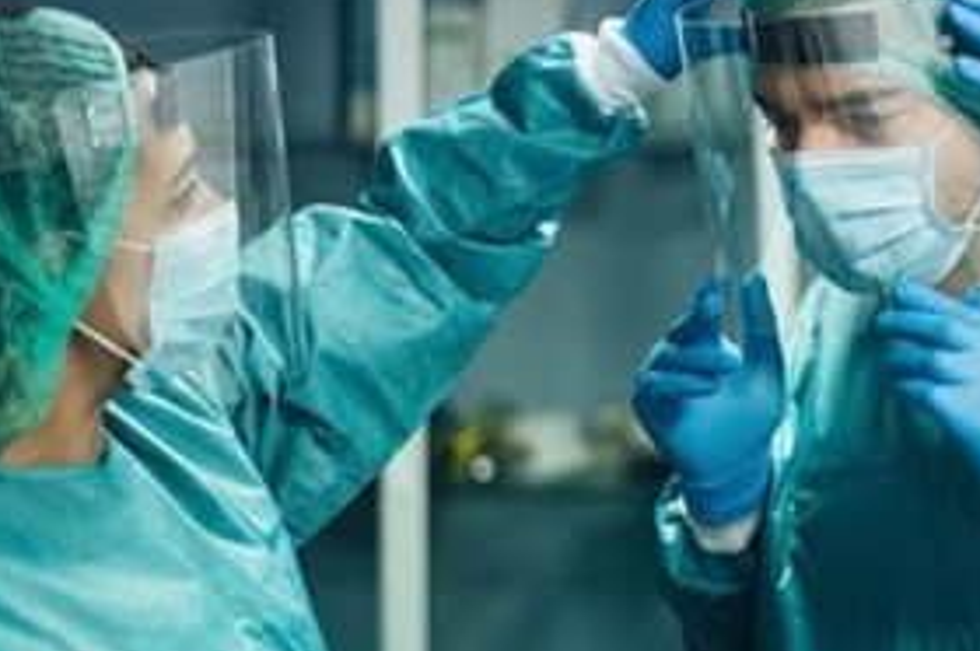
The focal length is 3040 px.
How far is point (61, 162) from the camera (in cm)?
178.5
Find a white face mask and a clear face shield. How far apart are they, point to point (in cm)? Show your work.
White face mask: at (876, 215), depth ≈ 189.0 cm
Clear face shield: at (204, 218), depth ≈ 188.2 cm
Difference across the image ≈ 41.6 cm
Depth difference = 189.0 - 188.2 = 0.8 cm
Total distance = sqrt(difference across the image^2 + depth difference^2) = sqrt(41.6^2 + 0.8^2) = 41.6 cm
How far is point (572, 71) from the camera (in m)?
2.161
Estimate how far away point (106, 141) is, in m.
1.800
